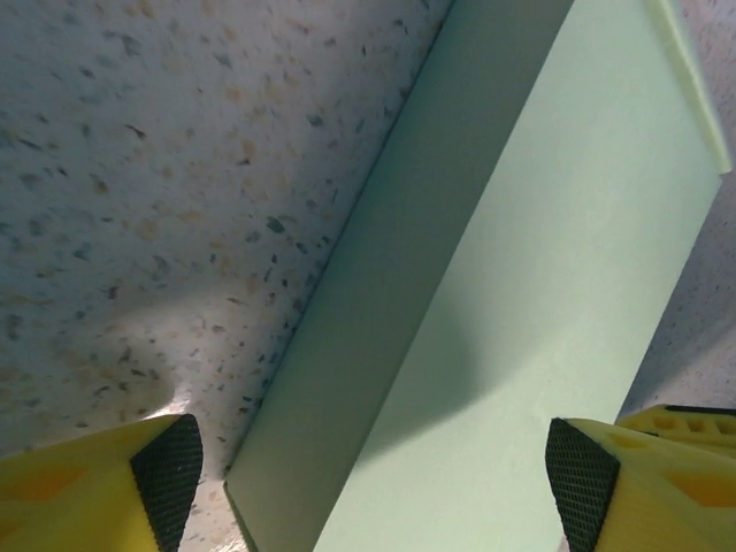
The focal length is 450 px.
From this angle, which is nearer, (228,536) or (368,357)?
(368,357)

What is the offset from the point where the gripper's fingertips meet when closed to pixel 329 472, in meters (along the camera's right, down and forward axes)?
(-0.009, 0.005, -0.003)

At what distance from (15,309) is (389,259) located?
0.073m

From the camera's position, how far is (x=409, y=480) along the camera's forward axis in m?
0.095

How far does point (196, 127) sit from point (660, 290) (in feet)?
0.478

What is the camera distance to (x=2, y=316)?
0.081 meters

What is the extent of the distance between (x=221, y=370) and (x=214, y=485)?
0.032 meters

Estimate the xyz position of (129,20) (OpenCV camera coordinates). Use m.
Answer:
(-0.043, -0.046, 0.081)

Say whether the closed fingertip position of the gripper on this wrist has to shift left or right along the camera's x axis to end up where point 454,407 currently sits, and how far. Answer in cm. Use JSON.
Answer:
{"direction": "right", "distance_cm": 1.8}

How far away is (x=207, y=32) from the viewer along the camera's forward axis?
8.8 cm

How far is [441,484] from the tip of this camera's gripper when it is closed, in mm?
22

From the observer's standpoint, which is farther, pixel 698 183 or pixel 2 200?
pixel 698 183

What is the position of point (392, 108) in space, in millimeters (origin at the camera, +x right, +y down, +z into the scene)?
(6, -43, 116)

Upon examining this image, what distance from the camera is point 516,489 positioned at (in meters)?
0.121

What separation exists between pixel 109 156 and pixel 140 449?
54 mm

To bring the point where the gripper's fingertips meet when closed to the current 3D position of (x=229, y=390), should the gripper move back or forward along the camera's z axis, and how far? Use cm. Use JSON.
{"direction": "forward", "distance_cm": 1.7}

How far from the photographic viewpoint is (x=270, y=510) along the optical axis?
0.098 m

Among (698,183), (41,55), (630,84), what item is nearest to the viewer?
(41,55)

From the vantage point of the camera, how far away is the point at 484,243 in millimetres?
93

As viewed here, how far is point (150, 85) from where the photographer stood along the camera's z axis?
8.5cm

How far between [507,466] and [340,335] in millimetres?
57

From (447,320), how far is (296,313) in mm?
42

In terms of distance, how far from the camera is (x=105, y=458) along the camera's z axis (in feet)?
0.231

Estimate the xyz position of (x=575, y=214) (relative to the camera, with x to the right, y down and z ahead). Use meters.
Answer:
(0.051, -0.015, 0.110)

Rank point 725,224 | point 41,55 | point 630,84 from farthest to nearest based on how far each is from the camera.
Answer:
point 725,224, point 630,84, point 41,55

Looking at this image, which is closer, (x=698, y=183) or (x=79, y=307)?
(x=79, y=307)

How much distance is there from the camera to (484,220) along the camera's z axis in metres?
0.092
